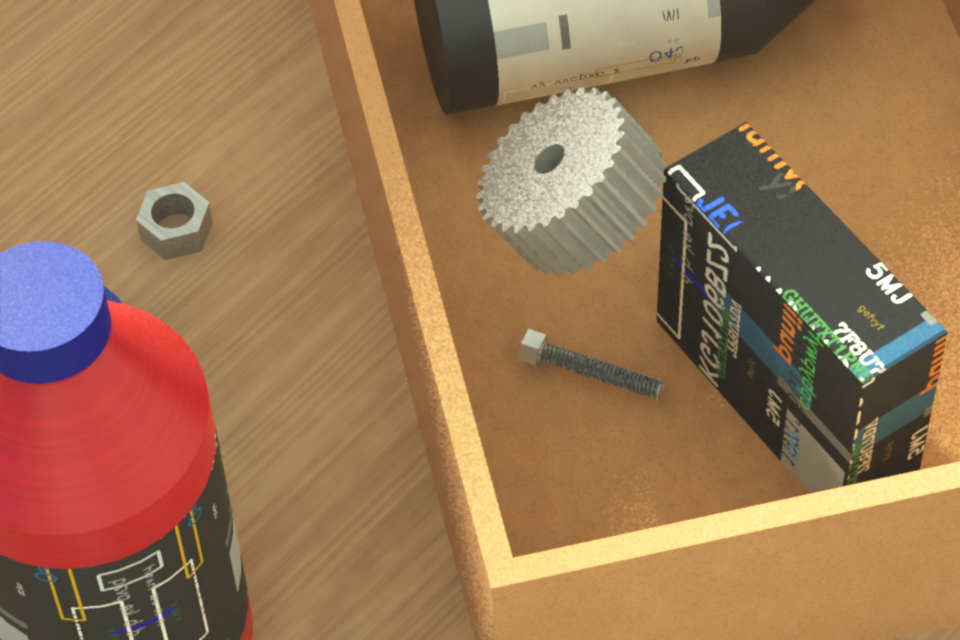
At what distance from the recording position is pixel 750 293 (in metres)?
0.72

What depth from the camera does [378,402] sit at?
775 millimetres

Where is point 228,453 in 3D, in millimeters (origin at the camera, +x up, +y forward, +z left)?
(-38, 766, 71)

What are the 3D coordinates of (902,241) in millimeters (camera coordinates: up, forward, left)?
(23, 799, -124)

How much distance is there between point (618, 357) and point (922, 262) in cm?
9.5

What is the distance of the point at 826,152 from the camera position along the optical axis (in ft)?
2.69

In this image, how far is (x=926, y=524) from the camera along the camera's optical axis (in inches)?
26.72

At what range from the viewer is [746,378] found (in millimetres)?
747

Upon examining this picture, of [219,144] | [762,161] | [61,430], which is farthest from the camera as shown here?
[219,144]

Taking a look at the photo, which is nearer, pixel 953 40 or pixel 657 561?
pixel 657 561

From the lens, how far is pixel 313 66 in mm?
847

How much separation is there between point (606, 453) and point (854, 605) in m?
0.09

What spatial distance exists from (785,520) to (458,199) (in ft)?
0.62

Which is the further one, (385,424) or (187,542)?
(385,424)

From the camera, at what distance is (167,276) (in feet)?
2.63

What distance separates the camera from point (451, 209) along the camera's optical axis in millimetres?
810
